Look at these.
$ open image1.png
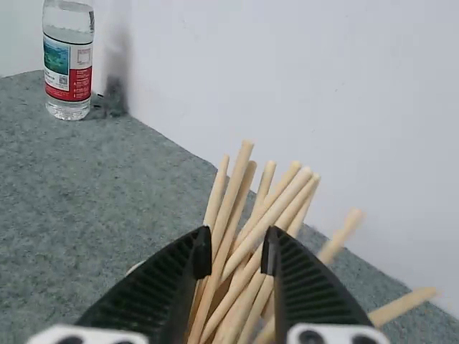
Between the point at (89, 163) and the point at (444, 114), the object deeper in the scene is the point at (89, 163).
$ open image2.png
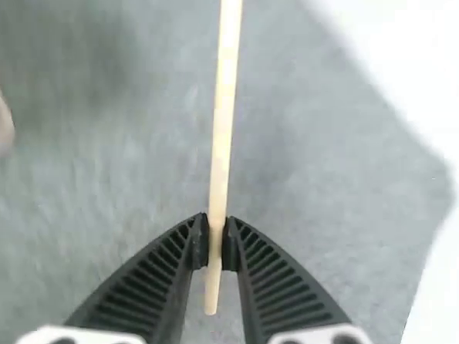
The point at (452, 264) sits 500 millimetres from the camera.
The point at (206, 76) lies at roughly 356 millimetres from the camera.
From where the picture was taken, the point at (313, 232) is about 420 millimetres away.
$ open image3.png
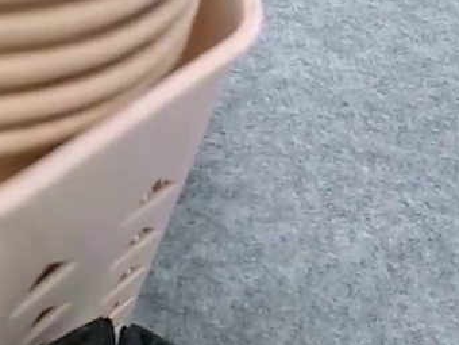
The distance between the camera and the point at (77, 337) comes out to 118 millimetres.
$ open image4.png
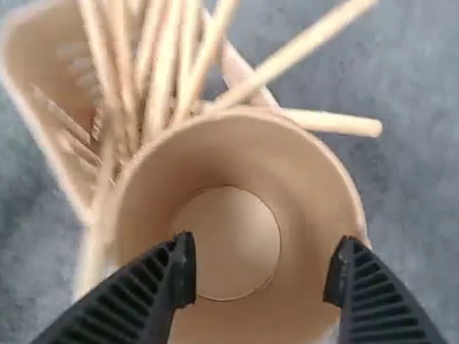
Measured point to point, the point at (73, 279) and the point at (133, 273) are 212 millimetres apart.
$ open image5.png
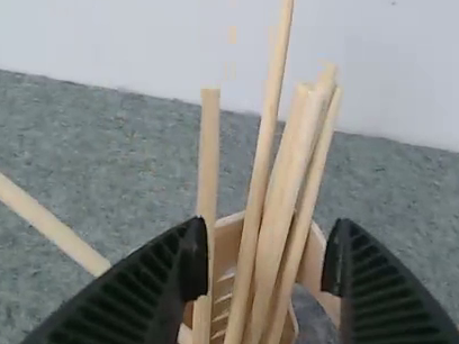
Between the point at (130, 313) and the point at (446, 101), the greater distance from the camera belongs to the point at (446, 101).
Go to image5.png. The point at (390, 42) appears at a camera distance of 395 millimetres.
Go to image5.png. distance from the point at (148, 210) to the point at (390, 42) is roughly 230 millimetres
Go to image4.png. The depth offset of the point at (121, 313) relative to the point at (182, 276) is -23 millimetres.
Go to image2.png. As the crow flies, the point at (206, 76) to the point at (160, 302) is 297 millimetres.
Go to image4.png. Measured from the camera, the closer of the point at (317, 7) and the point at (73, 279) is the point at (73, 279).
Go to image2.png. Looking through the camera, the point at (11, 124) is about 278 millimetres away.
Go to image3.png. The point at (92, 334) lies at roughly 121 millimetres from the camera.
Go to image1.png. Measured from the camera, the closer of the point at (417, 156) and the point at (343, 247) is the point at (417, 156).
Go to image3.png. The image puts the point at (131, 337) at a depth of 125 millimetres.
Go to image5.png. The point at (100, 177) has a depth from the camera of 396 millimetres.
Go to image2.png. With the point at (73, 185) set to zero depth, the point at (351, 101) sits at 156 millimetres.
